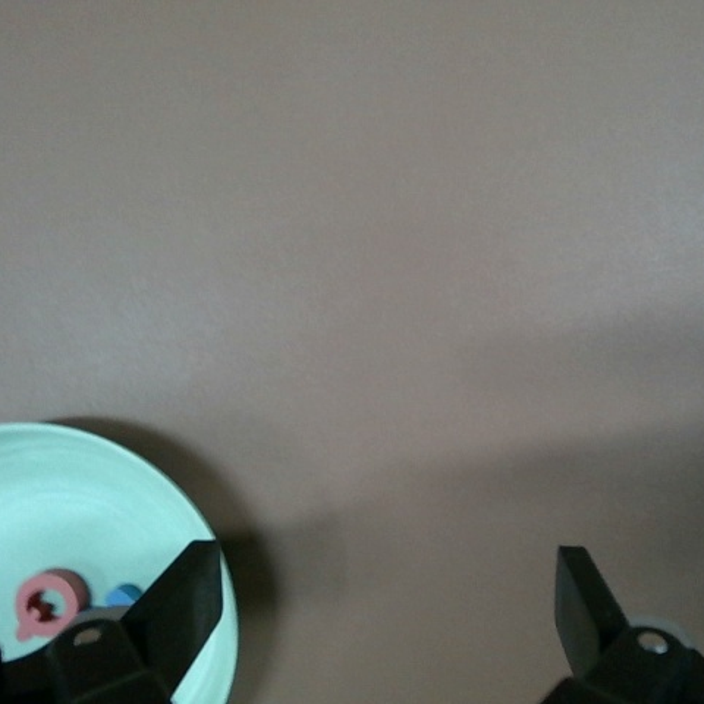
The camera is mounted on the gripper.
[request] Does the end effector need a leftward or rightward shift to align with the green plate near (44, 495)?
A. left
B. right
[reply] A
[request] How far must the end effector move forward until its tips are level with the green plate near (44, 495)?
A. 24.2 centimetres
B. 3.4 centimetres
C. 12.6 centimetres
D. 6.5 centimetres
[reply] C
